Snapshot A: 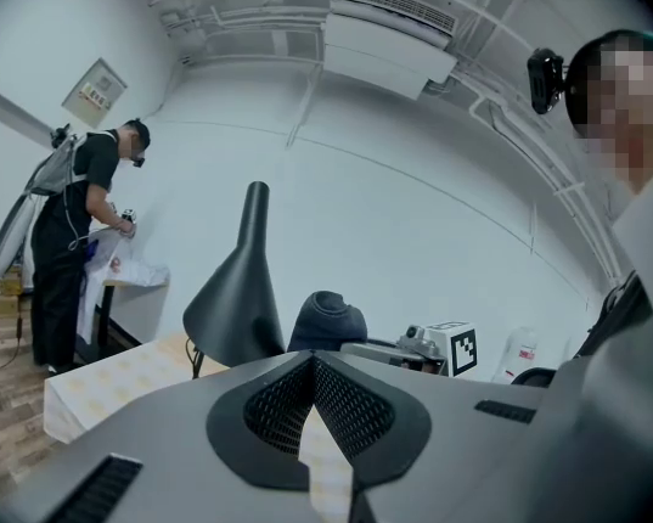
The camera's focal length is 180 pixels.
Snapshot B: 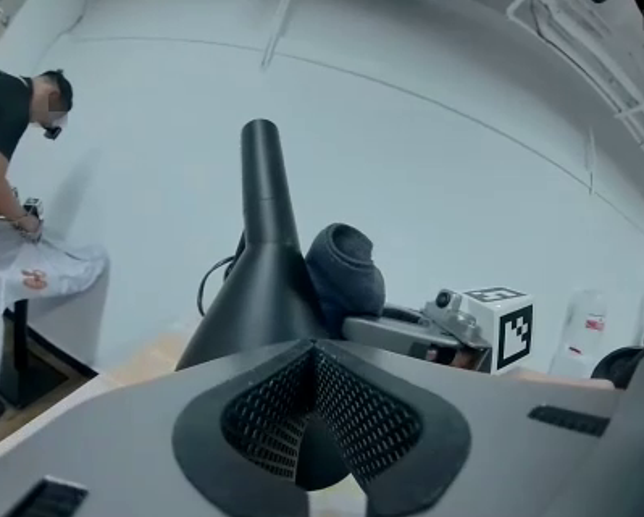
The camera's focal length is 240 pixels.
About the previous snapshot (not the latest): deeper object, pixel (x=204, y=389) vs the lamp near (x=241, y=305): The lamp near (x=241, y=305)
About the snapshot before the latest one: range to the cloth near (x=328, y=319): 21.0 cm
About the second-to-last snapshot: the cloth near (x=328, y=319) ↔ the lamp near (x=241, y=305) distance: 10.5 cm
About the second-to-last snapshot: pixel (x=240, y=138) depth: 127.4 cm
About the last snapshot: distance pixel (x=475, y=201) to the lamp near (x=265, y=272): 146.6 cm
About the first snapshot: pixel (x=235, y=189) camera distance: 123.4 cm
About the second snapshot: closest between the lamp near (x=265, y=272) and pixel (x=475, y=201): The lamp near (x=265, y=272)
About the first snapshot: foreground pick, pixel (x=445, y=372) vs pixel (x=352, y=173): Pixel (x=445, y=372)
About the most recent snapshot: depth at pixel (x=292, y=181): 112.9 cm
